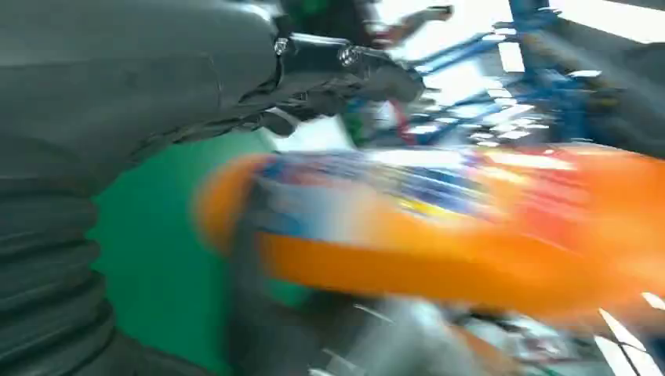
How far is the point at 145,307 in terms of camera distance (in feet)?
1.219

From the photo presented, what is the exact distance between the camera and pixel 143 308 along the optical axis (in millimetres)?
368

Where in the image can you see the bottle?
(470, 227)
